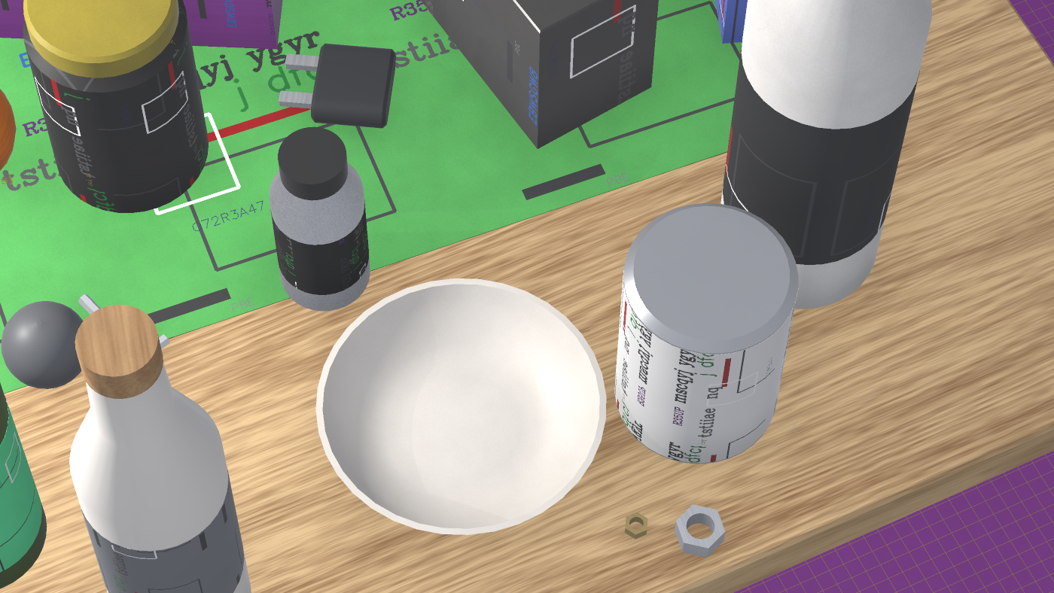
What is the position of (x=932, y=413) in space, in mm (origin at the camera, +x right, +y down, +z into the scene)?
(185, 53, 1212)

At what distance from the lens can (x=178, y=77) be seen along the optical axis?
3.912 feet

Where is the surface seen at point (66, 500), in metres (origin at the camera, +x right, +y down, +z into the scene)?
(-0.205, 0.091, 1.186)

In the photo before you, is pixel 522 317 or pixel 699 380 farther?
pixel 522 317

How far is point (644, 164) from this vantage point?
4.193 ft

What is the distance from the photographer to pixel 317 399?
118.1 centimetres

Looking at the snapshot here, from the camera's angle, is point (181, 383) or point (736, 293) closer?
point (736, 293)

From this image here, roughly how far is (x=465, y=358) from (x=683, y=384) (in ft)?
0.424

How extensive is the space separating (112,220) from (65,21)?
128 millimetres

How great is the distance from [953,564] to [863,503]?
1.011 m

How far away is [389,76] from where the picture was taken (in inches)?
50.58

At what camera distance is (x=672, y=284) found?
3.665 feet

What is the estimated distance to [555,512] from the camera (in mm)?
1185

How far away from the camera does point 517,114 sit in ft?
4.203

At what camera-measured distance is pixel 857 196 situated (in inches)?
45.69

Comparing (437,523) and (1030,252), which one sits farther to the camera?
(1030,252)

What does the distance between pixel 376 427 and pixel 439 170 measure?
0.474ft
